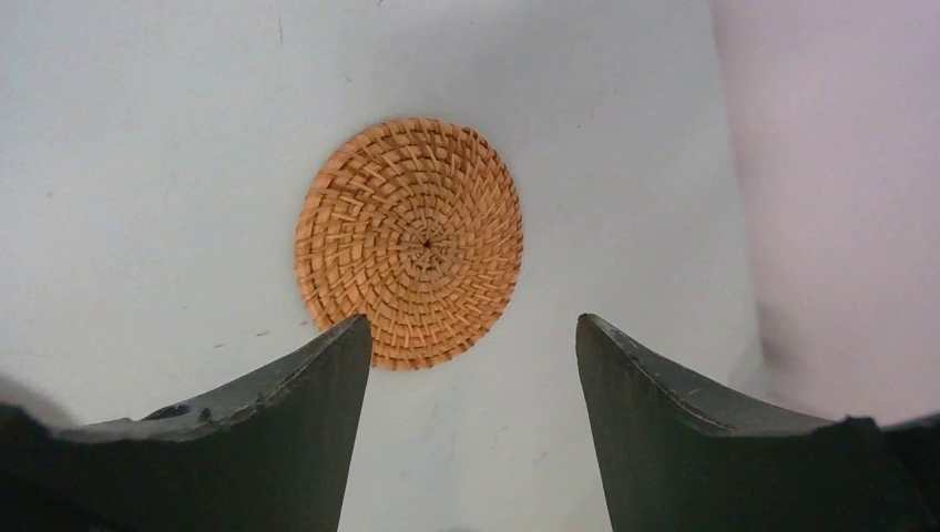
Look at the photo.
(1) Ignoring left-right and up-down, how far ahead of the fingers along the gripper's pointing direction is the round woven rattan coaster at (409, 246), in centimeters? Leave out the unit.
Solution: 5.1
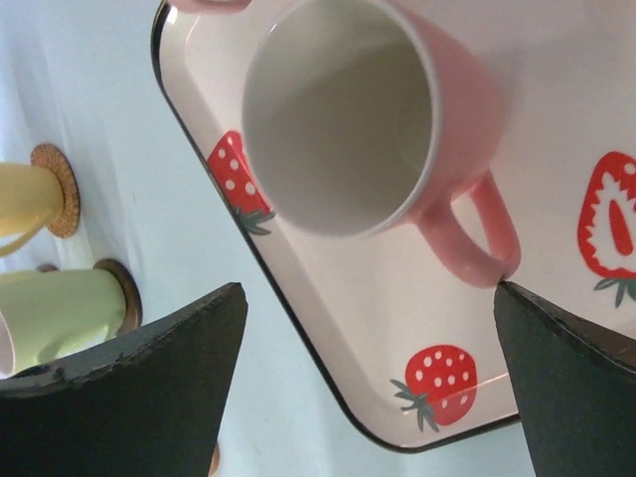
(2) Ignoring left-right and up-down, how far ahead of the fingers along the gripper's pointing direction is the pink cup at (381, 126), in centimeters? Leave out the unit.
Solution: 10.3
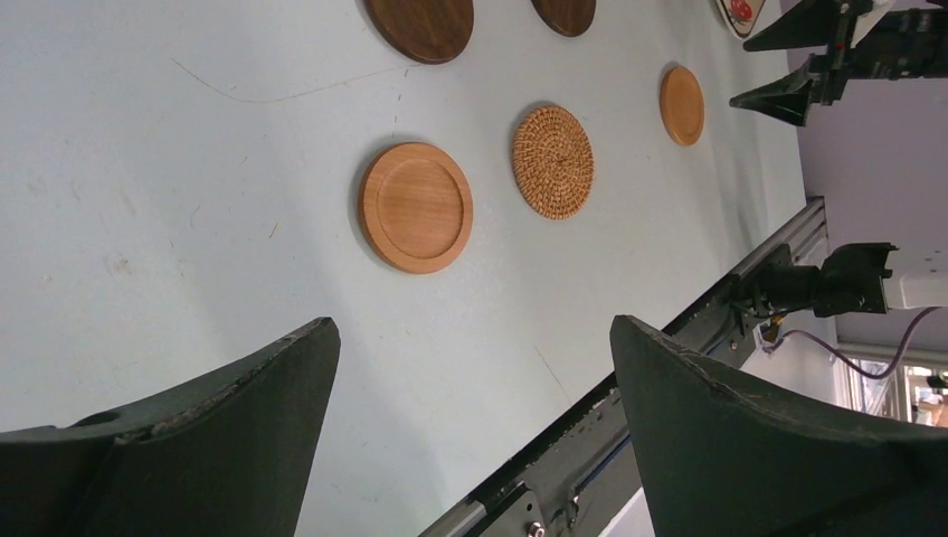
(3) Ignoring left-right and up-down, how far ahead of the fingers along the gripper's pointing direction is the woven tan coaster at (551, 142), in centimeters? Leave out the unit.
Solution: 26.8
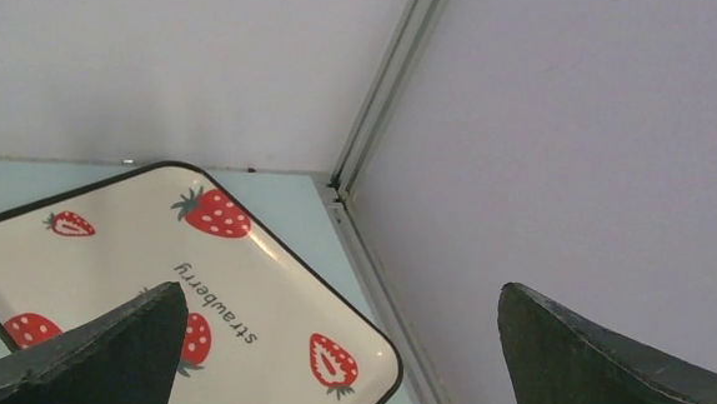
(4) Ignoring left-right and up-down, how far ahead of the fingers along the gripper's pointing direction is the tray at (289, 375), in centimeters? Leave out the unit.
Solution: 12.4
